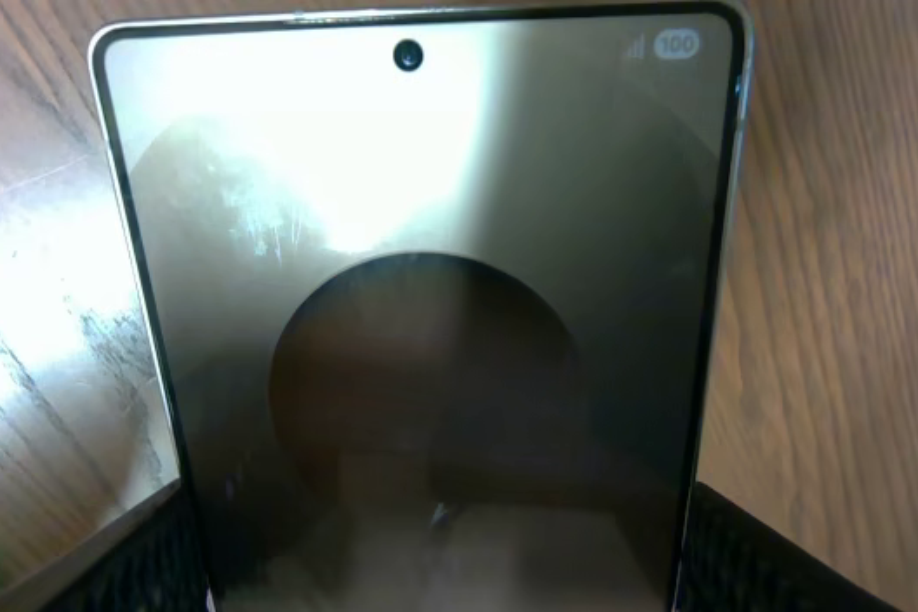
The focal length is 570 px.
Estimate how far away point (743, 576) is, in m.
0.073
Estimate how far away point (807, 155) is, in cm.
25.1
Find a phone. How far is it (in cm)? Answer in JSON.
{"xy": [426, 183], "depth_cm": 6.7}
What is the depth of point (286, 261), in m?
0.071
